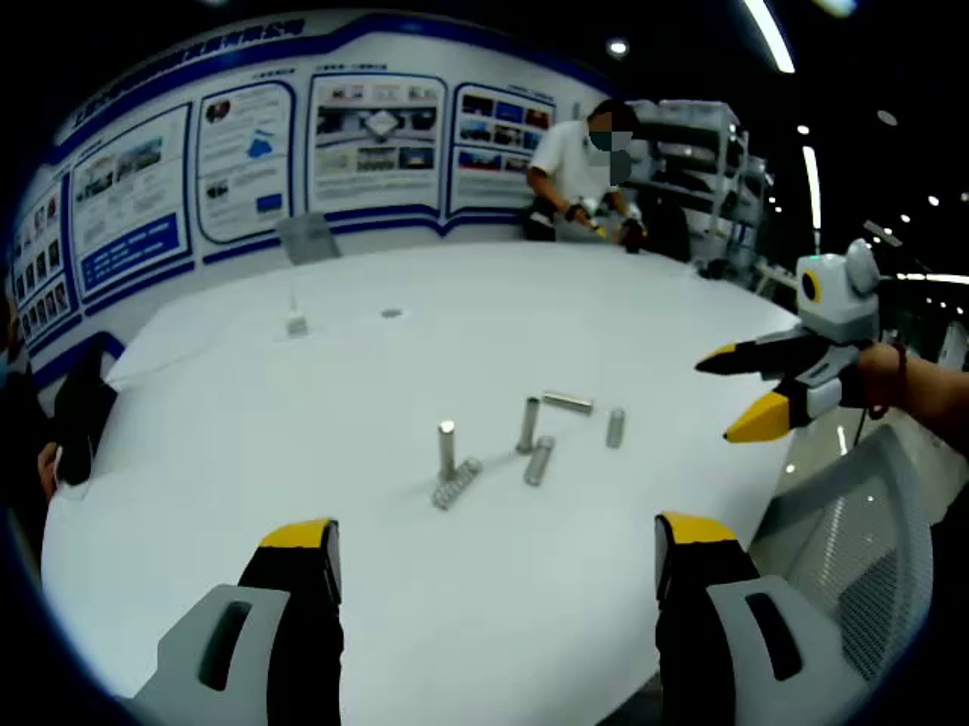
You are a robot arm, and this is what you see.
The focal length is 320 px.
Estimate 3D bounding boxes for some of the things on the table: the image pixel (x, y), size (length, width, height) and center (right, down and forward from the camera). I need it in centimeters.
1. metal cylindrical pin: [447, 471], [1.1, 1.0, 5.8], [-3.1, 7.3, 24.9] cm
2. metal cylindrical pin: [526, 443], [1.4, 1.0, 5.6], [3.7, 5.9, 28.1] cm

